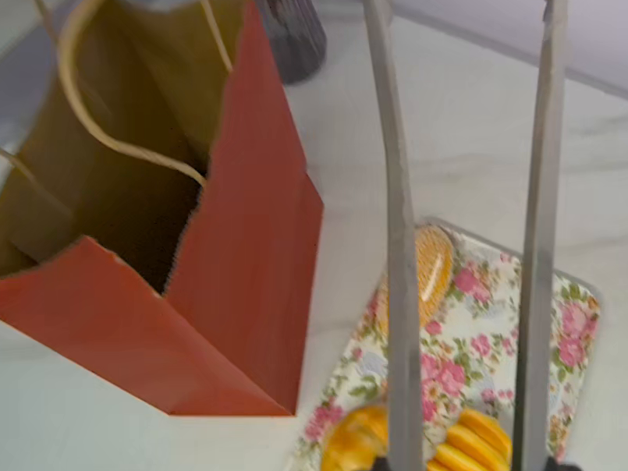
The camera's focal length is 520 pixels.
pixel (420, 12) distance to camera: 72.3cm
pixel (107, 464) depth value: 53.3cm
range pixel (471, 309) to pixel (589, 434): 15.3cm
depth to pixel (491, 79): 64.1cm
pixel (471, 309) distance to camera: 51.3cm
